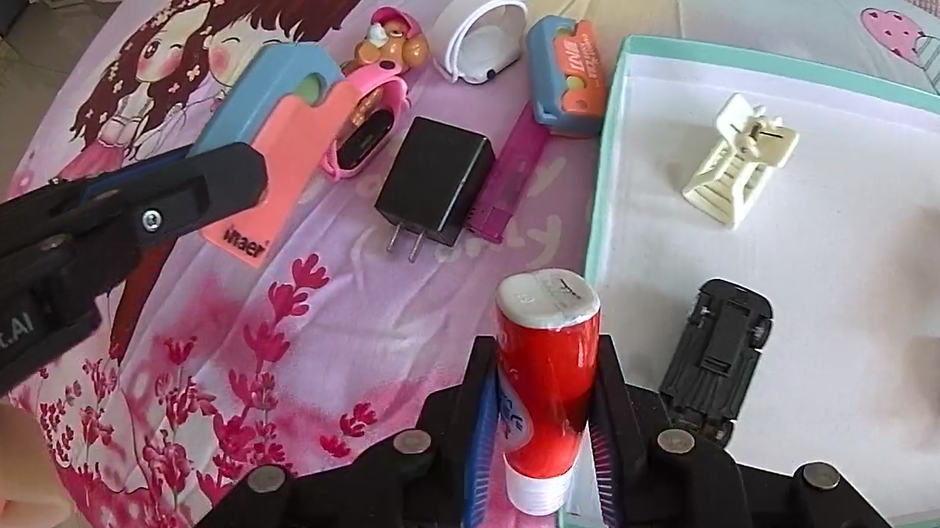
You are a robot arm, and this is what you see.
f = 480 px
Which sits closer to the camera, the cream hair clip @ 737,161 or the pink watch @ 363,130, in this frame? The cream hair clip
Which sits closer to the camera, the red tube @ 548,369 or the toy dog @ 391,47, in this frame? The red tube
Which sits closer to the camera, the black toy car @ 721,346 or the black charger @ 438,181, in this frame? The black toy car
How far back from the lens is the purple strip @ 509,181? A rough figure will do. About 236 mm
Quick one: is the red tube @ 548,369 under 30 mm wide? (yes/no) Yes
